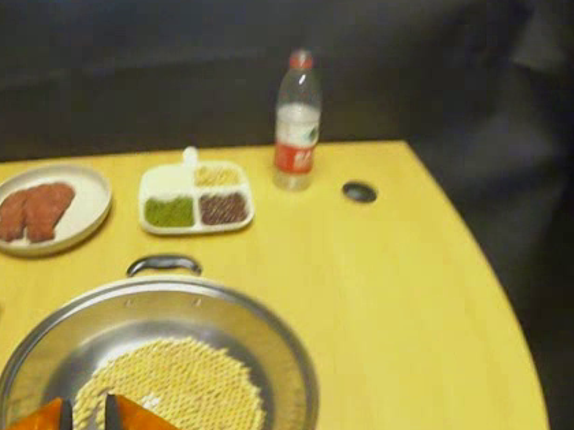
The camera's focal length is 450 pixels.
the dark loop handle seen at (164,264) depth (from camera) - 53.1 cm.
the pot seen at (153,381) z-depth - 38.0 cm.
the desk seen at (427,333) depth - 48.1 cm.
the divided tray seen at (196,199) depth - 63.3 cm.
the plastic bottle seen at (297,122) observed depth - 61.4 cm.
